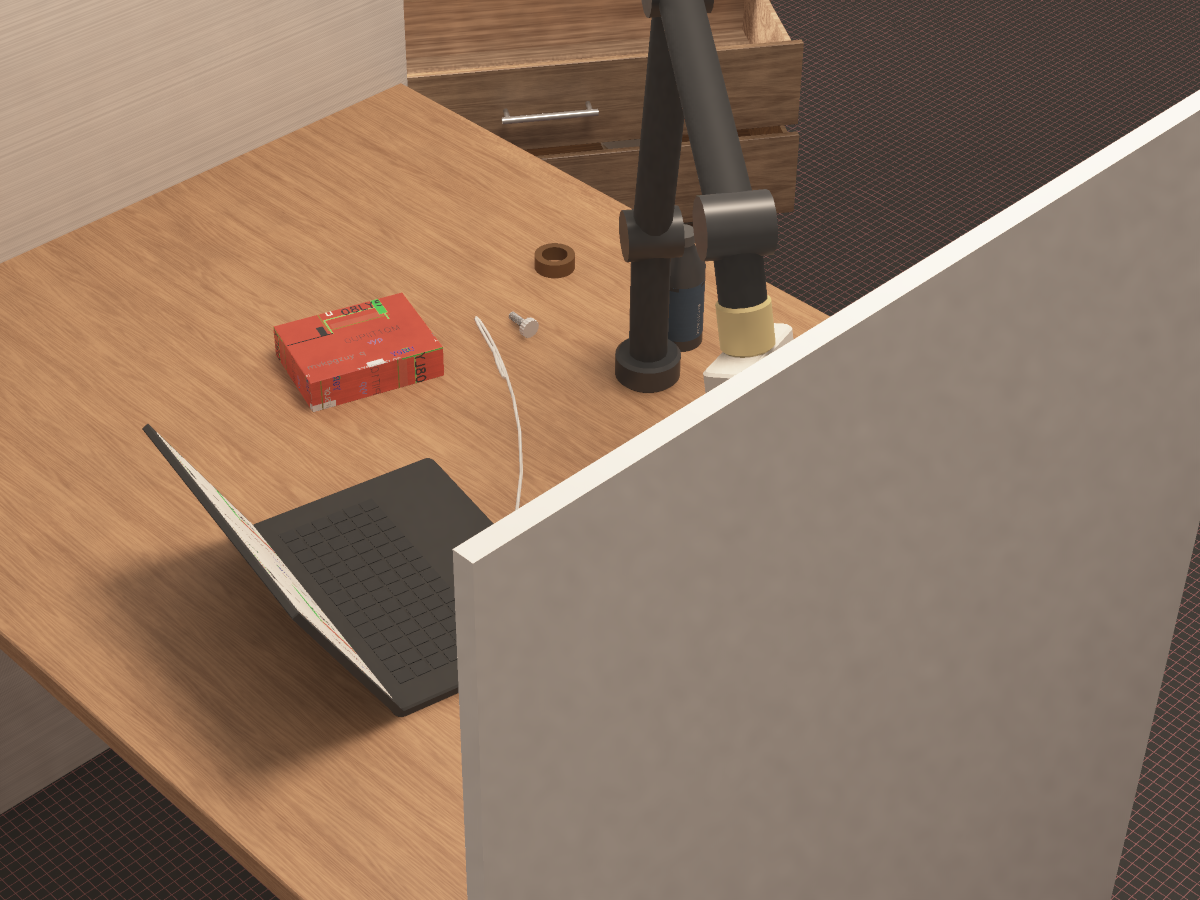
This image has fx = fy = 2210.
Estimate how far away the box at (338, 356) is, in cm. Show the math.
Actual span: about 17.1 cm
Endpoints: (287, 371), (430, 331)
Span in the image = sqrt((430 - 287)^2 + (371 - 331)^2) = 148 px
Distance = focal length * actual span / span in the image = 2210 * 17.1 / 148 = 255.3 cm
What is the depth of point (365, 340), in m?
2.551
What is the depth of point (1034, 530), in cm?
209.3
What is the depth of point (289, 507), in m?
2.381
